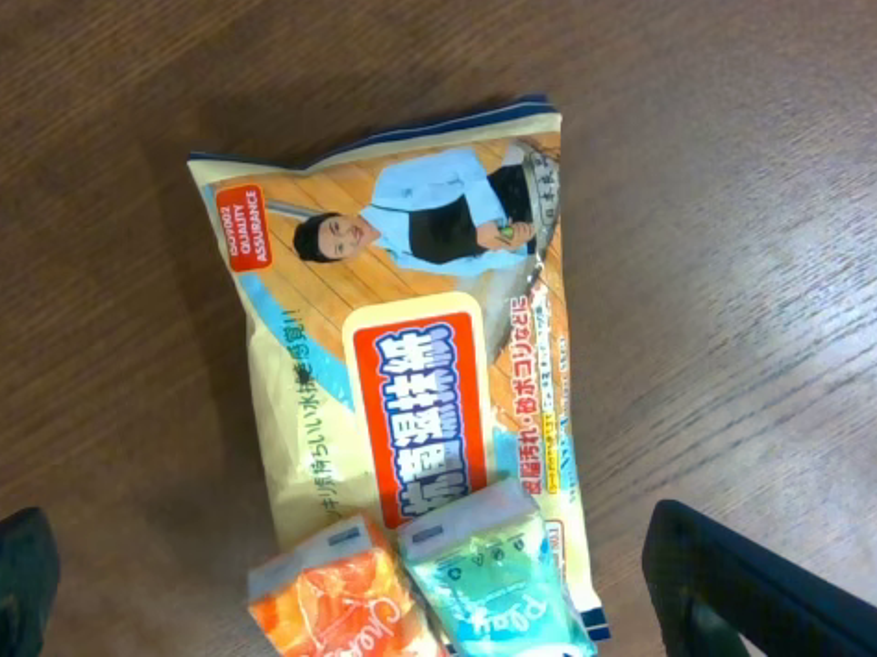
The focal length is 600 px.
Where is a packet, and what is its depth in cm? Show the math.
Location: (474, 546)
Edges: (435, 613), (554, 565)
Size in the image = sqrt((554 - 435)**2 + (613 - 565)**2) = 128 px
True size ~ 4.6 cm
Depth = focal length * true size / size in the image = 600 * 4.6 / 128 = 21.6 cm
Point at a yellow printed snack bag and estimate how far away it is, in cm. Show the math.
Location: (393, 243)
Edges: (252, 397), (569, 367)
Size in the image = sqrt((569 - 252)**2 + (397 - 367)**2) = 318 px
True size ~ 11.9 cm
Depth = focal length * true size / size in the image = 600 * 11.9 / 318 = 22.5 cm
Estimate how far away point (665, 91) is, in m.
0.241
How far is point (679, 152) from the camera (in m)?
0.246
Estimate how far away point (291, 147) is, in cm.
23.4
